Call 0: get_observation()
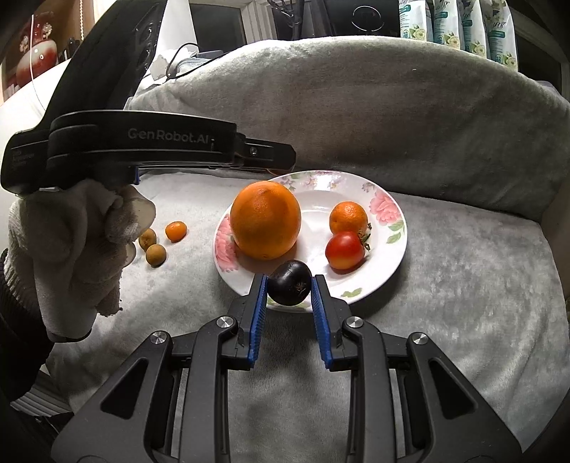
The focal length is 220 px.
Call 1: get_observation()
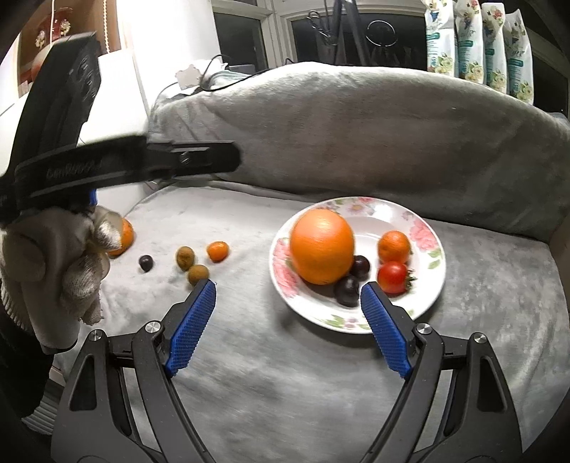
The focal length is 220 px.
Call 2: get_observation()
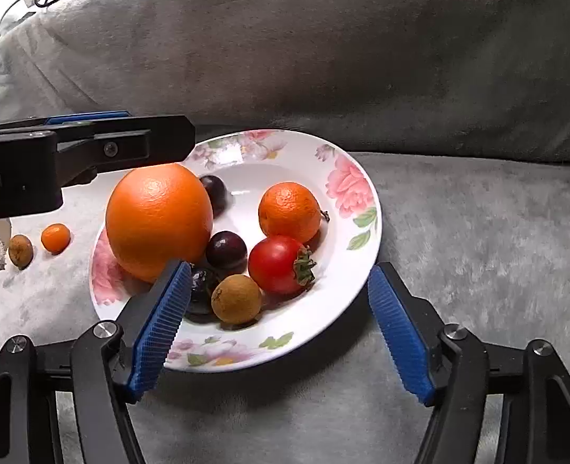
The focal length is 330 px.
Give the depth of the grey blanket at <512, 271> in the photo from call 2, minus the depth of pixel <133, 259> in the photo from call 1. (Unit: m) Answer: -0.136 m
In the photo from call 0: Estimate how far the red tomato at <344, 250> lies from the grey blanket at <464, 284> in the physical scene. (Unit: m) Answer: Roughly 0.120 m
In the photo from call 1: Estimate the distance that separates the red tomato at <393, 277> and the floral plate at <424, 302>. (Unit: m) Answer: Roughly 0.039 m
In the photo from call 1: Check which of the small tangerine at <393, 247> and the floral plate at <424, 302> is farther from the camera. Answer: The small tangerine
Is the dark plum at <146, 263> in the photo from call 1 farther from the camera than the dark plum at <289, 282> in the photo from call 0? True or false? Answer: True
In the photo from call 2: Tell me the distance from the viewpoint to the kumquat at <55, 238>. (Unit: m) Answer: Roughly 0.226 m
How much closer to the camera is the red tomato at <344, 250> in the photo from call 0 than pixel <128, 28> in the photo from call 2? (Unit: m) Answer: 0.040 m
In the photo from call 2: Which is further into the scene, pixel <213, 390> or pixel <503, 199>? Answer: Pixel <503, 199>
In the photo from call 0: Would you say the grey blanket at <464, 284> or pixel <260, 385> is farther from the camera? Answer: The grey blanket at <464, 284>
